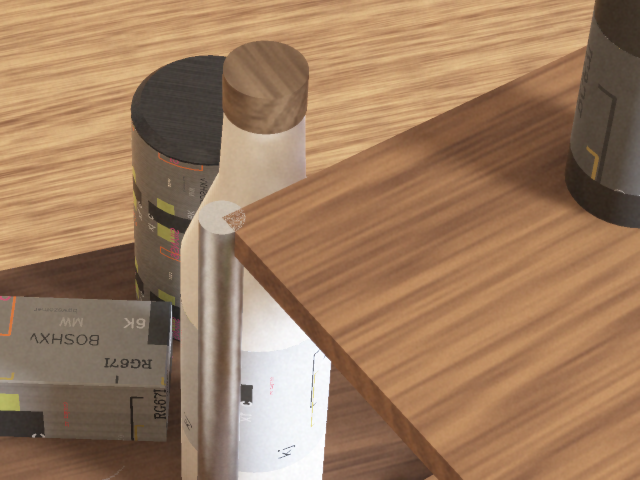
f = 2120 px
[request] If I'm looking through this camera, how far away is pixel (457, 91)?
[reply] 237.3 centimeters
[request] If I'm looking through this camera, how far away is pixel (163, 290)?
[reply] 92.8 centimeters
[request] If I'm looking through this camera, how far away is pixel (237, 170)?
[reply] 75.5 centimeters
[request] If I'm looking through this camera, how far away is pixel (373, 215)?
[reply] 69.2 centimeters
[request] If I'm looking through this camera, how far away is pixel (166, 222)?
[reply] 89.5 centimeters
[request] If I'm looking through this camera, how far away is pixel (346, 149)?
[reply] 230.1 centimeters
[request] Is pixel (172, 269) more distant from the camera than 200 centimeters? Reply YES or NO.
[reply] NO
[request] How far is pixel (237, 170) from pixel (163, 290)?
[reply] 18.4 centimeters
